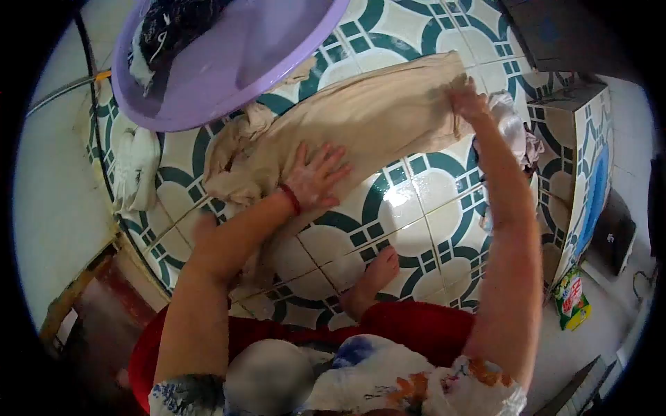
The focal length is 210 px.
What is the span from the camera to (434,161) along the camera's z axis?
0.446 m

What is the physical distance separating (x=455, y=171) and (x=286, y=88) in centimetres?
42.6

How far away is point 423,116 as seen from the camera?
0.403 meters

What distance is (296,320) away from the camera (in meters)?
0.608

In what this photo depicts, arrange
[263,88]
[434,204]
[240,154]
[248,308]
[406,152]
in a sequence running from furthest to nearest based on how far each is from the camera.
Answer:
[248,308] > [434,204] > [406,152] > [240,154] > [263,88]

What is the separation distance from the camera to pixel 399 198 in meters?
0.477

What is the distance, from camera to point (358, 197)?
46.8cm

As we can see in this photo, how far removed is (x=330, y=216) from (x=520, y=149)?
50.4 centimetres

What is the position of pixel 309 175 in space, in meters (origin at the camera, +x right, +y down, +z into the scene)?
(-0.057, -0.063, 0.403)

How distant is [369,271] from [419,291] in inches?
8.85

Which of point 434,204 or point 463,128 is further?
point 434,204

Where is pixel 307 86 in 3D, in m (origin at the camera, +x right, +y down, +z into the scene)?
(-0.064, -0.245, 0.373)

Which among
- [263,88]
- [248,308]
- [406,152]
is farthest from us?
[248,308]

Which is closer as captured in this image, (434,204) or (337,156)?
(337,156)

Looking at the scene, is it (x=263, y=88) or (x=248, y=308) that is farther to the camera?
(x=248, y=308)

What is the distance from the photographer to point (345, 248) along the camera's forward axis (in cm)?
51.8

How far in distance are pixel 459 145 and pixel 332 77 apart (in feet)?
1.052

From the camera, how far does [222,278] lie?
24.6 centimetres

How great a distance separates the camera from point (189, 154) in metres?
0.390

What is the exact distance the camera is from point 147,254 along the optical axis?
0.463 metres

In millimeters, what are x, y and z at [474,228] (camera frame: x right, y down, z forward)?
(387, 56, 521)

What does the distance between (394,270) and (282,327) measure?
0.312 metres

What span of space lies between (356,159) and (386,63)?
0.727 feet
